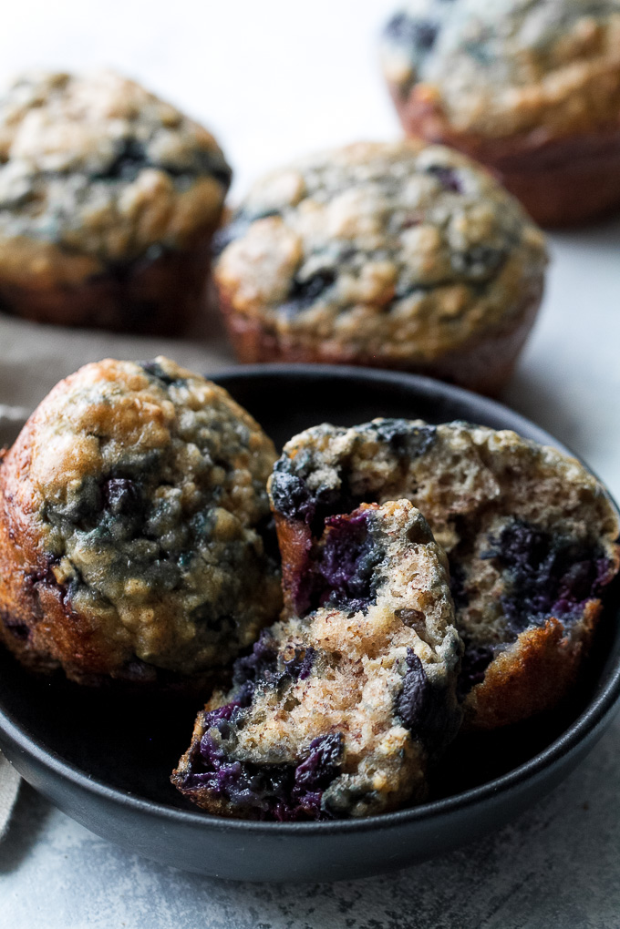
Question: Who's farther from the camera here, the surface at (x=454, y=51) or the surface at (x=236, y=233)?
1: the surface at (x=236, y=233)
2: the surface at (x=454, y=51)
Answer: 2

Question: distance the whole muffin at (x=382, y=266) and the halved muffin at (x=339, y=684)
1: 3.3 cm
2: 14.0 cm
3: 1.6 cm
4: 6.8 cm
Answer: 2

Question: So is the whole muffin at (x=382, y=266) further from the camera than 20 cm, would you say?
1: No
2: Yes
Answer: 2

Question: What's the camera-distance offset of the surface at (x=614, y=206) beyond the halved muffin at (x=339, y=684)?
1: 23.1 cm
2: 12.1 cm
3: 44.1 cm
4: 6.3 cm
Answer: 1

